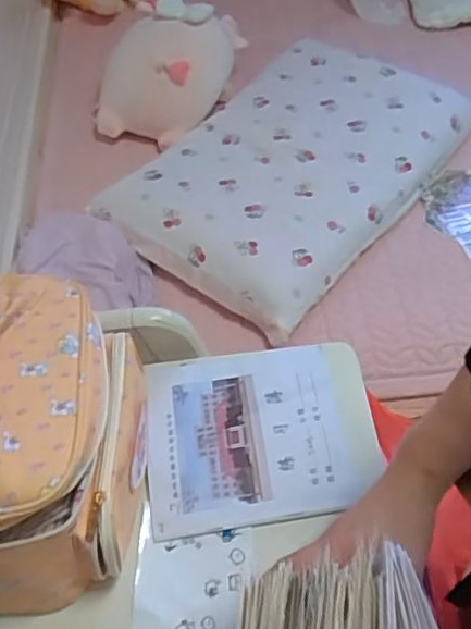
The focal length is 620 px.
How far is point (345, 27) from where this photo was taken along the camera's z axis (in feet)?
4.638

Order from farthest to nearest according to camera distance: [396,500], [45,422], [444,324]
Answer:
[444,324]
[45,422]
[396,500]

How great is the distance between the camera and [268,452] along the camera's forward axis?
589mm

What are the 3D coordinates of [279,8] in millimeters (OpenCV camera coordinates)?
(103, -721, 1464)

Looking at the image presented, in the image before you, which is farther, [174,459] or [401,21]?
[401,21]

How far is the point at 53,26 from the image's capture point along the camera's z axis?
4.588 ft

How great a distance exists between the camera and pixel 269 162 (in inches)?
43.85

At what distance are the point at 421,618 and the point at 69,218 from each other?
0.891m

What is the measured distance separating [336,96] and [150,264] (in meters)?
0.499

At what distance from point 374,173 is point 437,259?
0.613 ft

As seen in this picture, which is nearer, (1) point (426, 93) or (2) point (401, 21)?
(1) point (426, 93)

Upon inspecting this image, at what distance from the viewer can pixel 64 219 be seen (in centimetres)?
106.2

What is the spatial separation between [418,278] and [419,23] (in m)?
0.708

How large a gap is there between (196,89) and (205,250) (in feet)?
1.188

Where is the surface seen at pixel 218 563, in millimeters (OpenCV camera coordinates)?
(-15, 218, 548)

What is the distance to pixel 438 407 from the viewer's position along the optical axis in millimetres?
414

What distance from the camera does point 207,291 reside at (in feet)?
3.275

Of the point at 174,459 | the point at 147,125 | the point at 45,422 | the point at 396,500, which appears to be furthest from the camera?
the point at 147,125

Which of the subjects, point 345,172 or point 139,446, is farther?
point 345,172

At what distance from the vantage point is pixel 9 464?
1.411 feet

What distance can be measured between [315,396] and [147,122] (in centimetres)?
79.6

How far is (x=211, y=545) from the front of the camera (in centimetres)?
55.5

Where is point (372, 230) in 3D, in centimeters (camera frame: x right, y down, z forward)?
(23.2, -14.2, 105.0)
